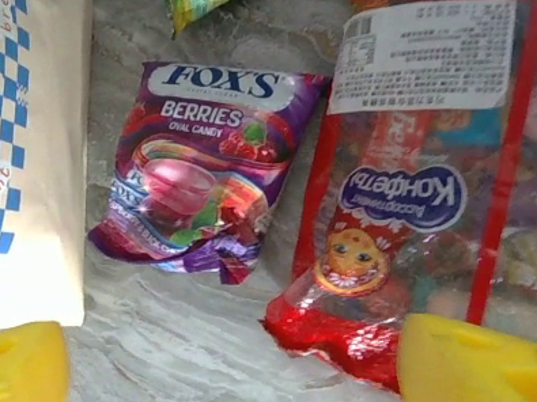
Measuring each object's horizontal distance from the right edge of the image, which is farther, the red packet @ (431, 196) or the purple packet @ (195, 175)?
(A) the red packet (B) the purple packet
B
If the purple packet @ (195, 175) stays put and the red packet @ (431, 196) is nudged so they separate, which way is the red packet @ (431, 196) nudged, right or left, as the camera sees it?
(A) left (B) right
B
